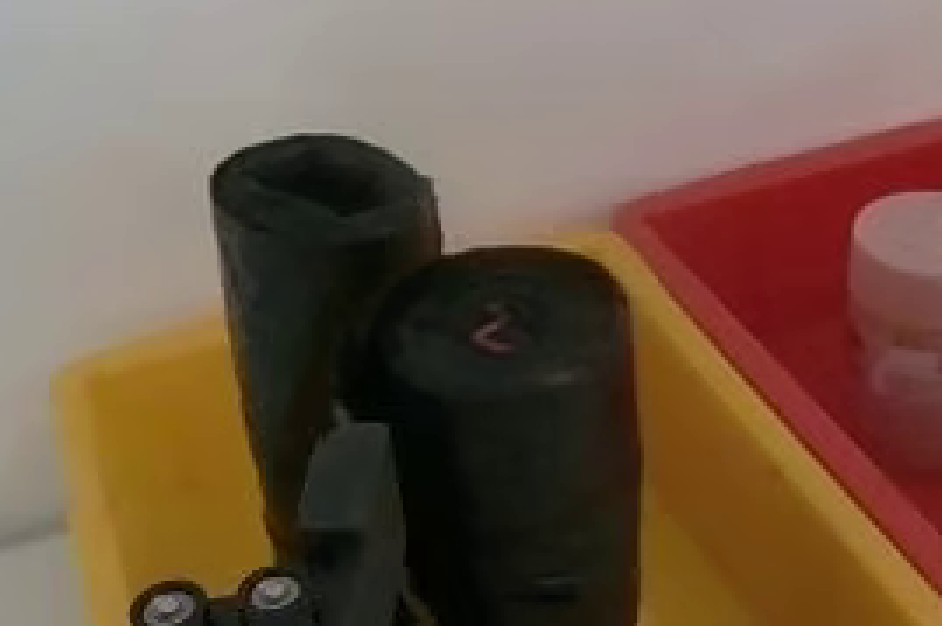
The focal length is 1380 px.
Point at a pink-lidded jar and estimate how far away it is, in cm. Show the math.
Position in the image: (933, 253)
Endpoints: (931, 194), (931, 470)
Apparent size = 470 - 194 = 276 px
True size ~ 9.4 cm
Distance from the camera = focal length * true size / apparent size = 1380 * 9.4 / 276 = 47.0 cm
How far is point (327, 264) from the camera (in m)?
0.287
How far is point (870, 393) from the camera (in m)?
0.469
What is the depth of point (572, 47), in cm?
43.7
